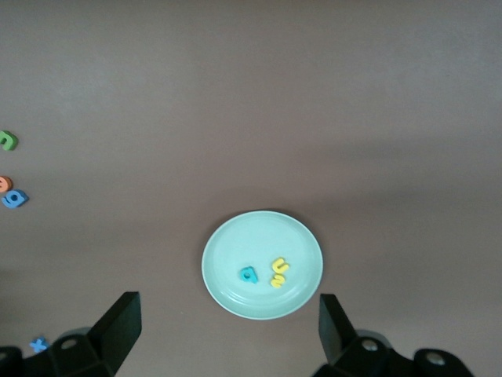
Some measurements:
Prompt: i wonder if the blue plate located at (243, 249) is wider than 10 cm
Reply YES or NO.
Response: YES

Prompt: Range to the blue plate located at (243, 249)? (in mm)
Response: 511 mm

